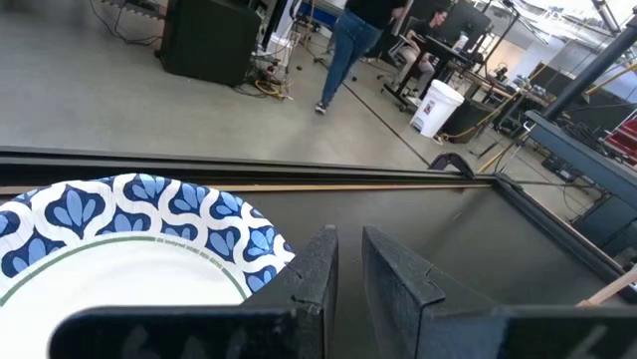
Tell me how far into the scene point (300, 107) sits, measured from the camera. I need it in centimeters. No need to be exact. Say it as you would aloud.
Two hundred sixty-eight centimetres.
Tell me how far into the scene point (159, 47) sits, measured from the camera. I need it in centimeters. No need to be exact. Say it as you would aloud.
Two hundred thirty-seven centimetres.
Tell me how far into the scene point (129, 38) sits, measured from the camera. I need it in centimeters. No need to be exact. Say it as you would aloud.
Two hundred twenty-eight centimetres.
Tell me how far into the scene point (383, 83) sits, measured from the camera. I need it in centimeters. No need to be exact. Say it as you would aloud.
Four hundred fifty-five centimetres.
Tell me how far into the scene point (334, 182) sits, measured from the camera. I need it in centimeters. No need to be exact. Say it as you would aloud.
Forty-one centimetres.
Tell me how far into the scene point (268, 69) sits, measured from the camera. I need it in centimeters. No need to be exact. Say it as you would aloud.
Two hundred eighty-eight centimetres.
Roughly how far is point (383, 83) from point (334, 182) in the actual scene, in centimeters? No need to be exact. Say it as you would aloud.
Four hundred forty-six centimetres.
